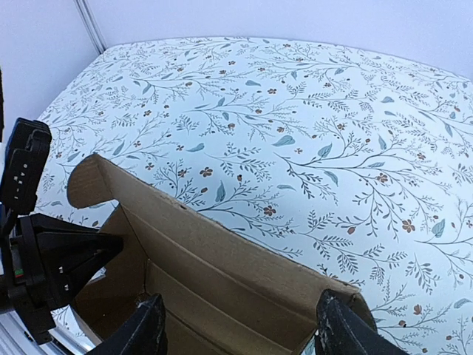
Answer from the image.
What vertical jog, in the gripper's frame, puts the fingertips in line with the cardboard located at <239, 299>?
It's 0.058 m down.

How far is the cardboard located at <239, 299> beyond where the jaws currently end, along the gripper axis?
Estimated 0.048 m.

